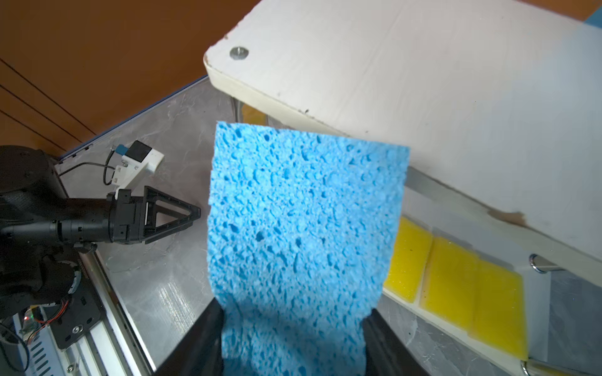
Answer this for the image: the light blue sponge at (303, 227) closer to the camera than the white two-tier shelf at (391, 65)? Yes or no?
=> yes
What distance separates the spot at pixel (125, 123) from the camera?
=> 54.4 centimetres
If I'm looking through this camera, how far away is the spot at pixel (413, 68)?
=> 13.9 centimetres
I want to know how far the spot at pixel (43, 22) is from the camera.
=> 37.7 centimetres
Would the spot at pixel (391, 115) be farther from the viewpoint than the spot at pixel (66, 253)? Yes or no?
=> no
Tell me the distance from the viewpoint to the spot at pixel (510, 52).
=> 15.0 centimetres
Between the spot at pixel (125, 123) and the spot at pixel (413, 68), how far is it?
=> 65.6 centimetres
